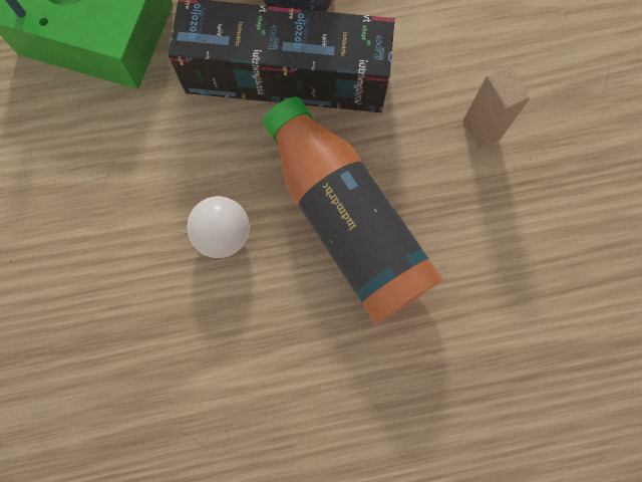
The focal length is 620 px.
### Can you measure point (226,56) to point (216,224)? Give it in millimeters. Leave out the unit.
107

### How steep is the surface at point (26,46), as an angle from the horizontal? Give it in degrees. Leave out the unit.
90

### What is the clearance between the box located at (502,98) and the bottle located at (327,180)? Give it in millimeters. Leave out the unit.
81

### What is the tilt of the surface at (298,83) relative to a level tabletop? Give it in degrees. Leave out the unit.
90

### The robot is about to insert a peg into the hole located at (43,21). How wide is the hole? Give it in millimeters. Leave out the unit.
6

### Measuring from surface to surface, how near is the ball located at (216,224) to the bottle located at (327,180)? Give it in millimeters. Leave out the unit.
31

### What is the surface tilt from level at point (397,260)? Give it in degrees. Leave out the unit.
7

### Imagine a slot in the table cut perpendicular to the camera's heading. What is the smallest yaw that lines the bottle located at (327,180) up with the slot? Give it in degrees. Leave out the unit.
58

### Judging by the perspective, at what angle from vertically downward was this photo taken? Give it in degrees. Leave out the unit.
13

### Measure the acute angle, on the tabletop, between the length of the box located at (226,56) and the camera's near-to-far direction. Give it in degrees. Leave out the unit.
85

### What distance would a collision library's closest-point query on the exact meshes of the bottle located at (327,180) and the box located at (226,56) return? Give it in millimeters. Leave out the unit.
9

